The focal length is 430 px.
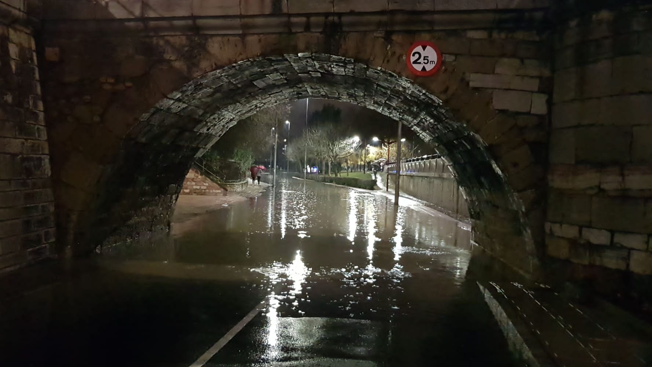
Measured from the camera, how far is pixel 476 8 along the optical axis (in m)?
6.73

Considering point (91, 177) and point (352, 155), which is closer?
point (91, 177)

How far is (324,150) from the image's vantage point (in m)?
55.3

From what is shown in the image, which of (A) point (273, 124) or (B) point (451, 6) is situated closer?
(B) point (451, 6)

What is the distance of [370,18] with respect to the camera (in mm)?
7039

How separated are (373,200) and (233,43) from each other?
62.3ft

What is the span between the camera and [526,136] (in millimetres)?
6835

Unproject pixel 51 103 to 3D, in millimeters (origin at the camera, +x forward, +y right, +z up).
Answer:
(7784, -4949, 1433)

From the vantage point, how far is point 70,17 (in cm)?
755

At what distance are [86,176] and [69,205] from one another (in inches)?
25.6

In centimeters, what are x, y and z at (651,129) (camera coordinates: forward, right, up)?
(565, 421, 70)

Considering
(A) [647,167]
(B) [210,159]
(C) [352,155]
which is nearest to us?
(A) [647,167]

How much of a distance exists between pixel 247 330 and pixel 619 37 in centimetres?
622

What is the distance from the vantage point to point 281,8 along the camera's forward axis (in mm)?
7081

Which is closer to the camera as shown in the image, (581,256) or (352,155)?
(581,256)

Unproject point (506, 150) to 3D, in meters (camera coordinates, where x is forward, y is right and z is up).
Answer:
(6.87, 2.84, 0.52)

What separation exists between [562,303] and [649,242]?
132 centimetres

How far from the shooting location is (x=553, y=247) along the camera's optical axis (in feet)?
21.8

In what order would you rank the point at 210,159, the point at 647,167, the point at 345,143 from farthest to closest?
1. the point at 345,143
2. the point at 210,159
3. the point at 647,167

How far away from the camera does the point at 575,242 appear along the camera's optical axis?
632 centimetres

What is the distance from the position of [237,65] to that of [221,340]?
4704mm

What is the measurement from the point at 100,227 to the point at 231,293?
4.16m

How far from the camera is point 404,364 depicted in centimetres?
436
